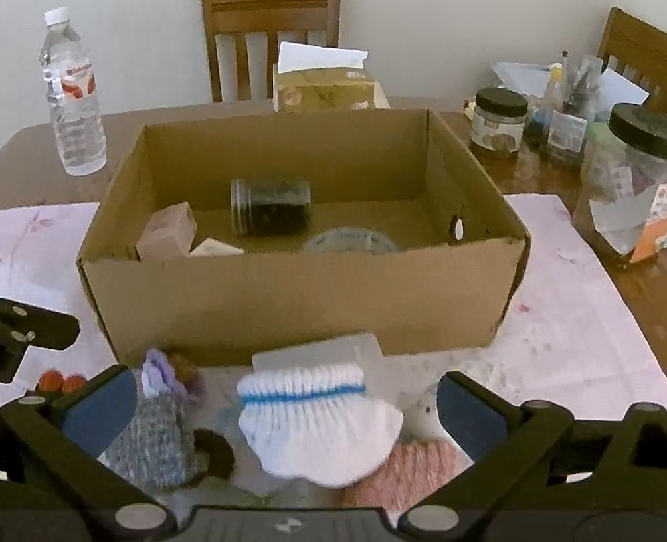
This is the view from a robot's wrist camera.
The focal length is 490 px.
1. Depth of the point at <662, 85> minus depth of the point at <231, 238> (meters)?
Roughly 0.597 m
2. I'd like the distance from the camera to the jar at <269, 206>. In meters, please.
Roughly 0.432 m
3. closer one? the point at <370, 350> / the point at <369, 461>
The point at <369, 461>
4. How far into the scene is the cardboard box at <305, 295>, counting from the camera (meters)?
Roughly 0.299 m
5. nearer the camera? the point at <28, 30> or the point at <574, 89>
The point at <574, 89>
6. Along the viewing direction, how far away is the point at <422, 146> (meters)?
Roughly 0.475 m
7. Straight-line distance, the cardboard box at <305, 295> to the jar at <269, 206> (meters)?
Roughly 0.157 m
